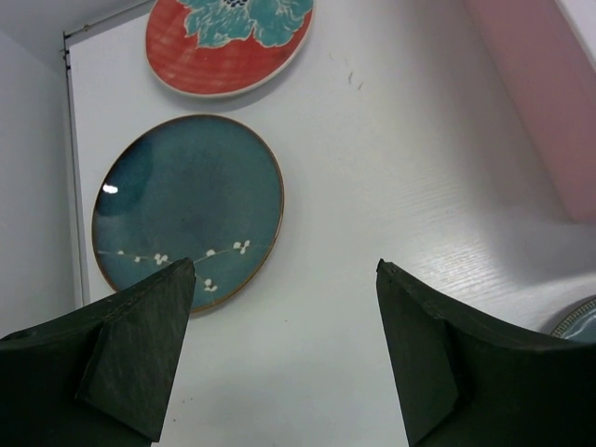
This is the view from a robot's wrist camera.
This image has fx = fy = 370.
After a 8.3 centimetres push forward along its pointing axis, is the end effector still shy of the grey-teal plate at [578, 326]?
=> Nope
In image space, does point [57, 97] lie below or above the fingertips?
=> Above
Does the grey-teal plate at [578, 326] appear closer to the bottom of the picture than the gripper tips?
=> Yep
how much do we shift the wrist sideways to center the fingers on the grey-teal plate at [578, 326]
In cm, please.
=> 22.8 centimetres to the right
